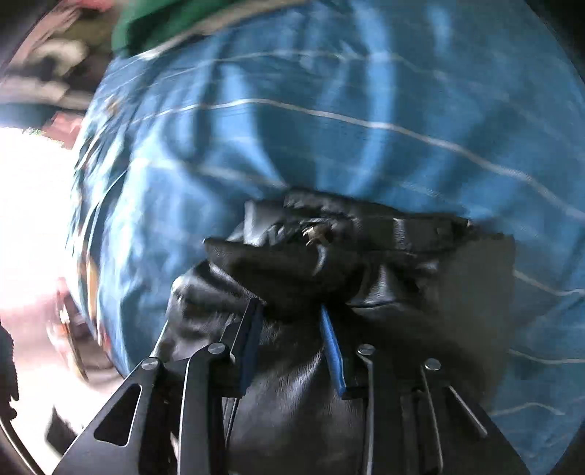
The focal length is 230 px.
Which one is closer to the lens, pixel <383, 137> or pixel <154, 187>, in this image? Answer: pixel <383, 137>
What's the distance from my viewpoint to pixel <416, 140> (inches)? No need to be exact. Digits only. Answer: 4
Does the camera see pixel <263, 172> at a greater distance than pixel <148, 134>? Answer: no
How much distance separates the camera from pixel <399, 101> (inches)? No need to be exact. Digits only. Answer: 4
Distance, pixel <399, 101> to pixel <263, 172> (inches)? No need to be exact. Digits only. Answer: 3
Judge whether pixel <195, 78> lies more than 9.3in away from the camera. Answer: no
